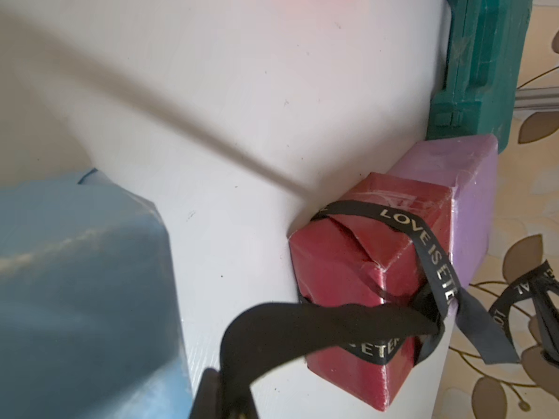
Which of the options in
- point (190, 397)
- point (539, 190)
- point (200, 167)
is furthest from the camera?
point (539, 190)

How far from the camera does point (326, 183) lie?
0.945 feet

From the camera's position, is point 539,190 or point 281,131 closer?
point 281,131

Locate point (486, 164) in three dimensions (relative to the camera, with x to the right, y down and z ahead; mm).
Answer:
(206, -44, 365)

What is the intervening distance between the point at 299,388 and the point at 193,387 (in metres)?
0.135

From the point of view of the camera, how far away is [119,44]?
0.136 meters

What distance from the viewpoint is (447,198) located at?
292mm

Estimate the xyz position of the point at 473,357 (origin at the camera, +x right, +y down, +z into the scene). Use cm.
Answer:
(41.0, 30.1, 77.6)

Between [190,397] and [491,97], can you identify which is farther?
[491,97]

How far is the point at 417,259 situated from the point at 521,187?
2.255ft

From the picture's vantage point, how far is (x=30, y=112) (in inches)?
4.45

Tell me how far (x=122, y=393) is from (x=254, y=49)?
188mm

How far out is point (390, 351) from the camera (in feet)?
0.818

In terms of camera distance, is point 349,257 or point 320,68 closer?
point 349,257

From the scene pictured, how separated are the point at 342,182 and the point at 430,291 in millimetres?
108

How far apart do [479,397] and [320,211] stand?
709 millimetres

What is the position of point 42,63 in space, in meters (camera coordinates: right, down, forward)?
(-0.097, -0.057, 0.114)

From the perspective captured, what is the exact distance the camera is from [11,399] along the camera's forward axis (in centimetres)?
6.8

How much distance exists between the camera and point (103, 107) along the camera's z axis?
135 millimetres

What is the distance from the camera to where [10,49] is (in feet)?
0.345

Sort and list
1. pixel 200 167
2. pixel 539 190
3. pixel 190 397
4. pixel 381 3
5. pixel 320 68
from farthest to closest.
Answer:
1. pixel 539 190
2. pixel 381 3
3. pixel 320 68
4. pixel 200 167
5. pixel 190 397

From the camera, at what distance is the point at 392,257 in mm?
228

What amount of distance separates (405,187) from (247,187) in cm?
15.7
